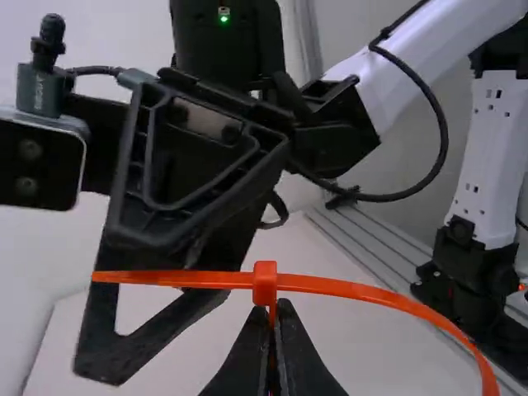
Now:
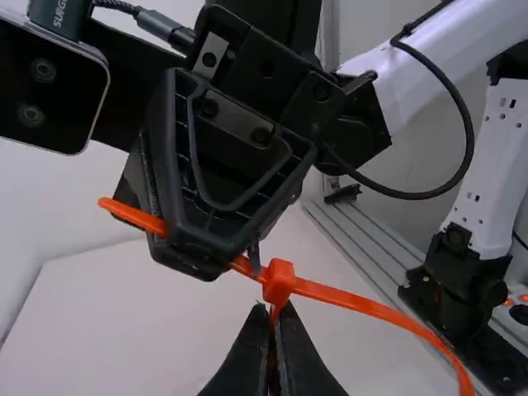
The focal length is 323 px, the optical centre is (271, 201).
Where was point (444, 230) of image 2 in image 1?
[447, 224]
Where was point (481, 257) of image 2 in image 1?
[487, 247]
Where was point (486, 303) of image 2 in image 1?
[498, 292]
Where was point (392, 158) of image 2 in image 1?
[387, 157]
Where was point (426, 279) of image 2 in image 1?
[436, 274]
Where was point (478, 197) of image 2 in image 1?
[476, 188]
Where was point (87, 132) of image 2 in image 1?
moved
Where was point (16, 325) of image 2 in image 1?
[35, 368]
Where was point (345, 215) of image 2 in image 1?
[348, 219]
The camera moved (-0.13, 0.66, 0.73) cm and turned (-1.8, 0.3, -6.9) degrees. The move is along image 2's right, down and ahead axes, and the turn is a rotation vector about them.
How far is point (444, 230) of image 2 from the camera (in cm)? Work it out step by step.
Match in image 1: (447, 224)
Lens distortion: small
Without the rotation = (447, 224) rotated by (1.8, -0.3, 6.9) degrees = (441, 235)
Shift in y = 235 - 230 = 5 px, too small to triangulate
Estimated depth ≈ 41.2 cm
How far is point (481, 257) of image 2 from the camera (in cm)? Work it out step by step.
Match in image 1: (487, 247)
Lens distortion: small
Without the rotation = (487, 247) rotated by (1.8, -0.3, 6.9) degrees = (477, 262)
Shift in y = 262 - 257 = 5 px, too small to triangulate
Estimated depth ≈ 37.4 cm
